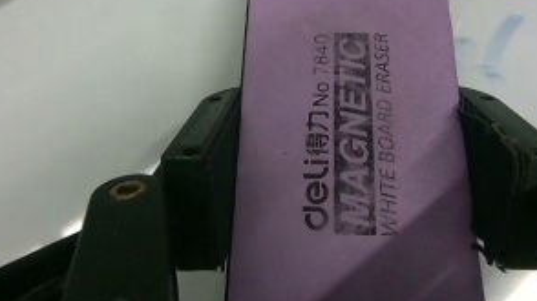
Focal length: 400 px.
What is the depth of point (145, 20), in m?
0.13
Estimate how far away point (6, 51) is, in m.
0.13
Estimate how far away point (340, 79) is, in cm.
8.6
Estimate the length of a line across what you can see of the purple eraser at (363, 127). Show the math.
Physical size ≈ 4.6 cm
Opposite edges: (242, 127), (459, 127)
Apparent size = 459 − 242 = 217 px
